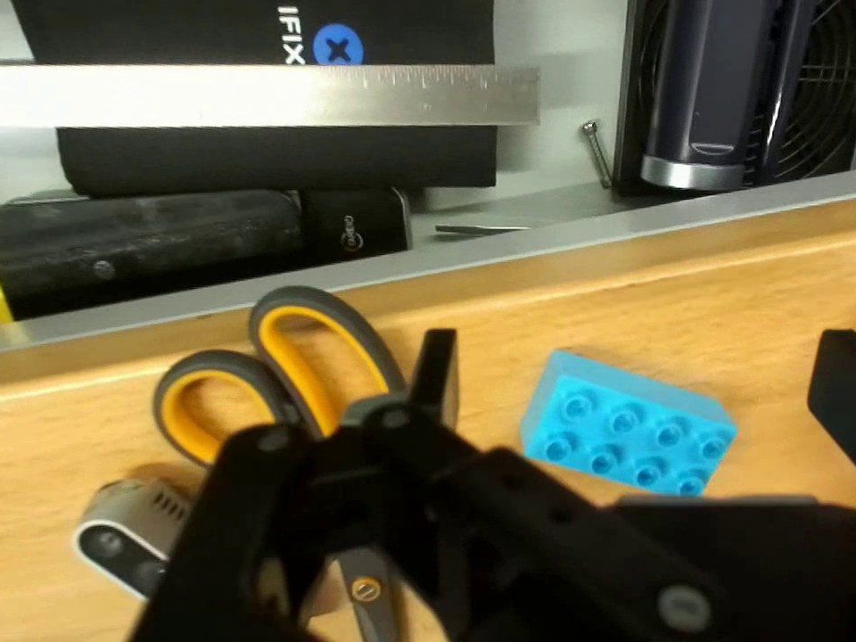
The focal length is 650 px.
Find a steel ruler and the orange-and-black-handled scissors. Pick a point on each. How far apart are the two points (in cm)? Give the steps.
Steel ruler: pixel (0, 94), depth ~ 27.6 cm
Orange-and-black-handled scissors: pixel (277, 377), depth ~ 20.3 cm
Offset in the image plane ~ 18.4 cm
Depth offset = 27.6 - 20.3 = 7.3 cm
Straight-line distance = sqrt(offset in the image plane**2 + depth offset**2) = sqrt(18.4**2 + 7.3**2) = 19.8 cm
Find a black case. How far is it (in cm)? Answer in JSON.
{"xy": [83, 32], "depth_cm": 27.4}
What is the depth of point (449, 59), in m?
0.291
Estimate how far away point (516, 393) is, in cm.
22.3
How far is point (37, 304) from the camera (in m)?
0.317
